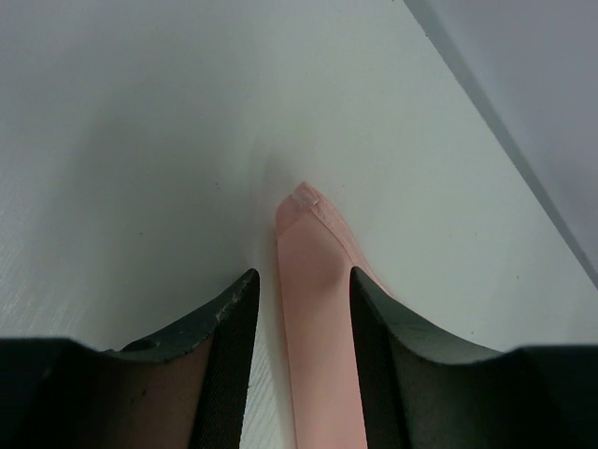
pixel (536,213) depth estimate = 32 centimeters
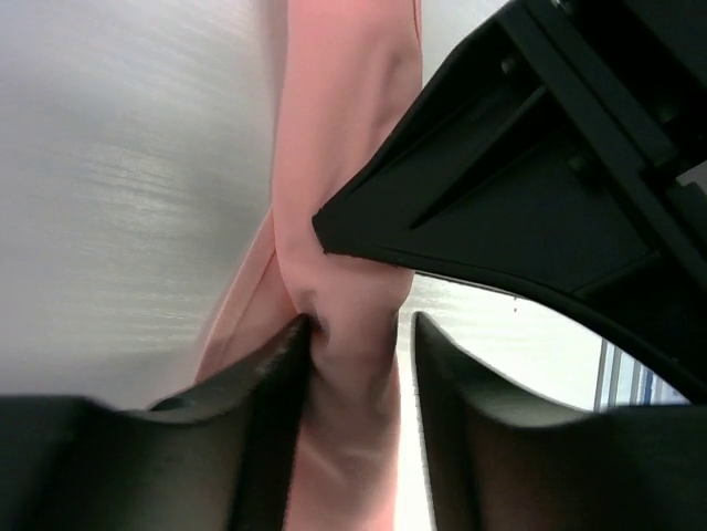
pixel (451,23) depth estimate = 19 centimeters
